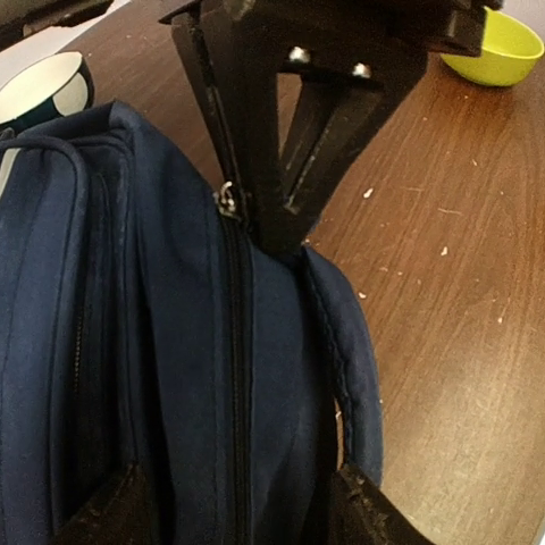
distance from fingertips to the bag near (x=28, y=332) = 7.6 cm
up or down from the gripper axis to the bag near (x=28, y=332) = up
